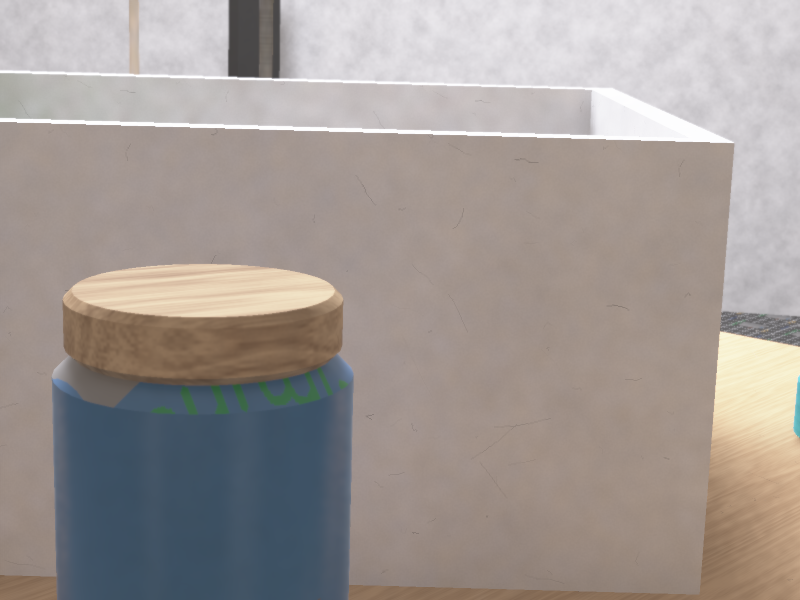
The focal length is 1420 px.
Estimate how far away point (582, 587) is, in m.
0.535
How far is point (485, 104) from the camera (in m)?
0.782
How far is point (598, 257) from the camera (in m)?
0.509
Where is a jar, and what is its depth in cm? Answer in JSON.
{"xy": [202, 437], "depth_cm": 30.2}
